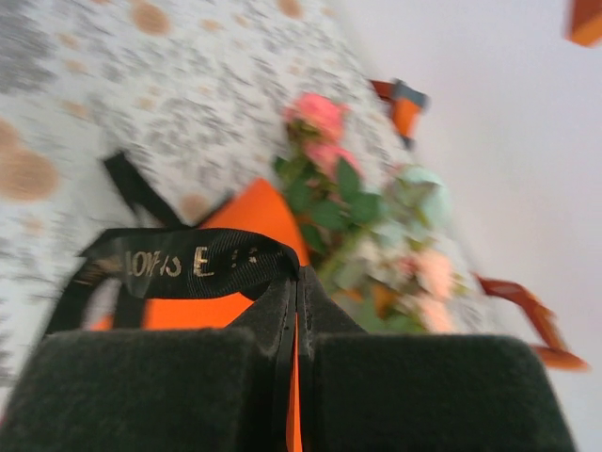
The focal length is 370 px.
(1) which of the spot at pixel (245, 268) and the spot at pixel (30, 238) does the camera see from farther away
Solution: the spot at pixel (30, 238)
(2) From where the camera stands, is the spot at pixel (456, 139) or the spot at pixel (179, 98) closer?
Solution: the spot at pixel (179, 98)
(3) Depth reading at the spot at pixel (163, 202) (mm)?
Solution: 356 mm
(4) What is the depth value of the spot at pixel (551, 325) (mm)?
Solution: 495 mm
